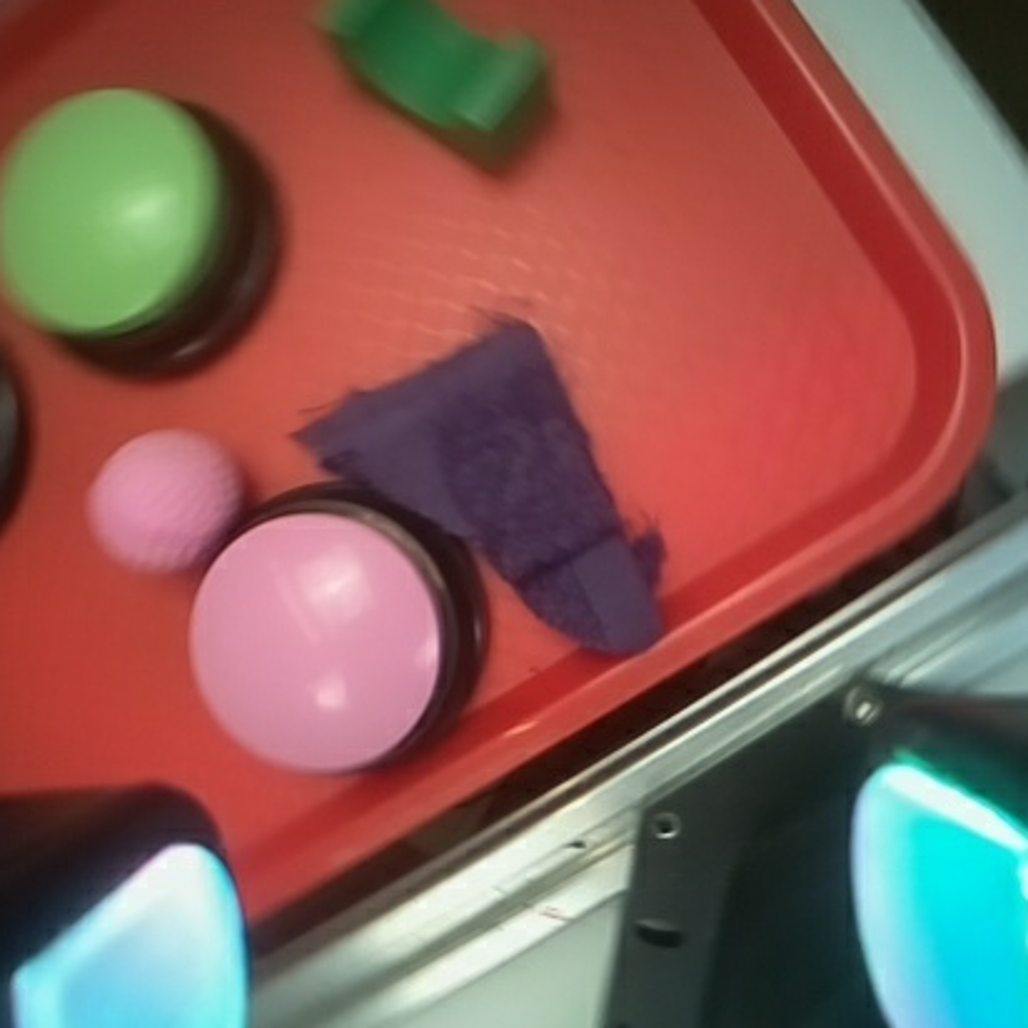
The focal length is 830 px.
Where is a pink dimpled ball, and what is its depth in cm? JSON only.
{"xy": [168, 492], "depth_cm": 23.5}
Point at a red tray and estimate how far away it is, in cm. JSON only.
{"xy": [749, 293], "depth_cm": 24.2}
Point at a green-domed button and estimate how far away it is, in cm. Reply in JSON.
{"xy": [106, 205], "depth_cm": 23.1}
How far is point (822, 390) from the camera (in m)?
0.240
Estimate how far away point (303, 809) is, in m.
0.256
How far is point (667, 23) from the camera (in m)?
0.244
